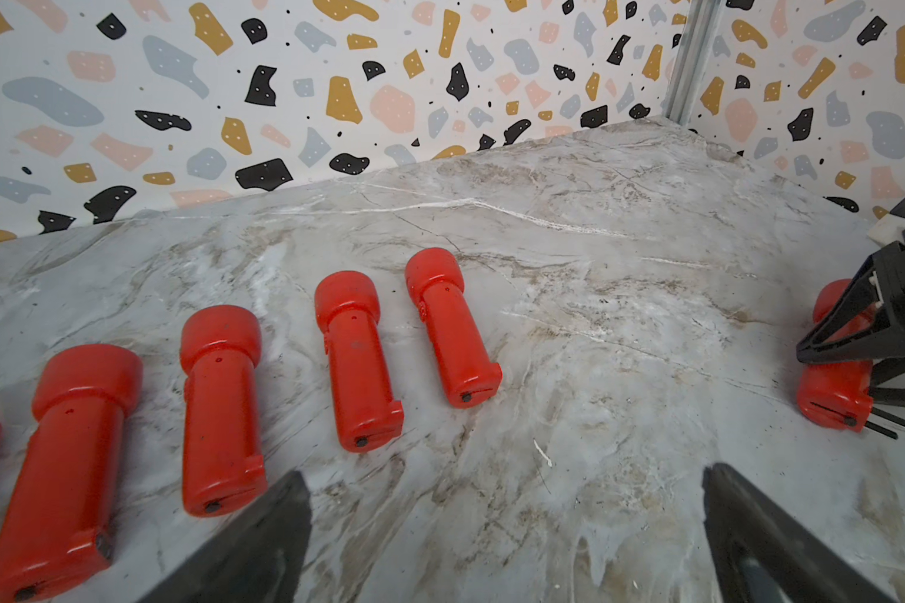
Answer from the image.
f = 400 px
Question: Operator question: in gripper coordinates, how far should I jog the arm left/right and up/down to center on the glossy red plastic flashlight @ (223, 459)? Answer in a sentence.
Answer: The alignment correction needed for the glossy red plastic flashlight @ (223, 459) in the gripper's own frame is 148 mm to the left and 92 mm down.

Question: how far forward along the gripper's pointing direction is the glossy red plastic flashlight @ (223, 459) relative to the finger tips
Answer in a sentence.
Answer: The glossy red plastic flashlight @ (223, 459) is 80 mm ahead.

